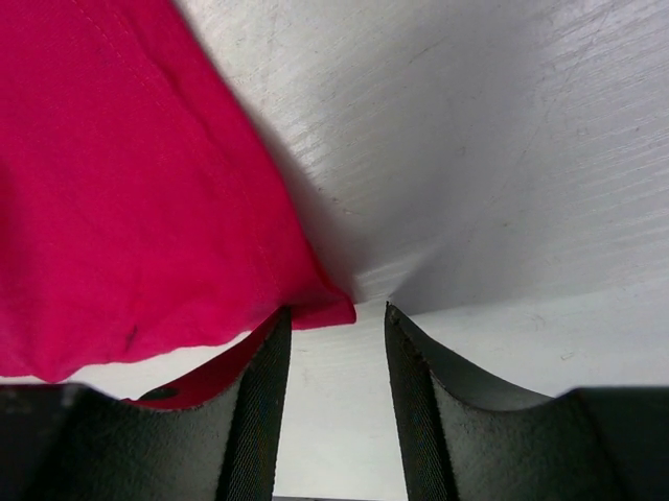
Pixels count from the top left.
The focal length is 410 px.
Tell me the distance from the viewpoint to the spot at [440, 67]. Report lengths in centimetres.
9.0 centimetres.
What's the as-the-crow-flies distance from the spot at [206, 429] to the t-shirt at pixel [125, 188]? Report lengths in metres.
0.105 metres.
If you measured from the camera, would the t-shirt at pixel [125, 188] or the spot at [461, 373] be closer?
The spot at [461, 373].
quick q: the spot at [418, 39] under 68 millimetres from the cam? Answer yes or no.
No.
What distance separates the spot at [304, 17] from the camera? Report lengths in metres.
0.089 metres.
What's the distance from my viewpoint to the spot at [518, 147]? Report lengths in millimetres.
98 millimetres.
